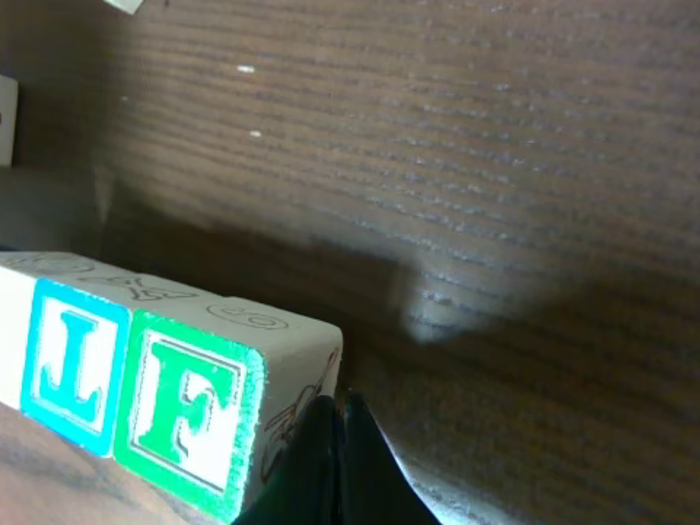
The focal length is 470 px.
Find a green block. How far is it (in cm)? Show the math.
Location: (193, 372)
Opposite edges: (173, 494), (202, 331)
Size in the image = sqrt((202 - 173)**2 + (494 - 331)**2) = 166 px
Real size ~ 2.8 cm
Distance = focal length * real size / size in the image = 470 * 2.8 / 166 = 7.9 cm
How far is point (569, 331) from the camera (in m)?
0.09
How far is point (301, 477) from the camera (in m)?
0.06
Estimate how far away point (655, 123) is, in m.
0.08
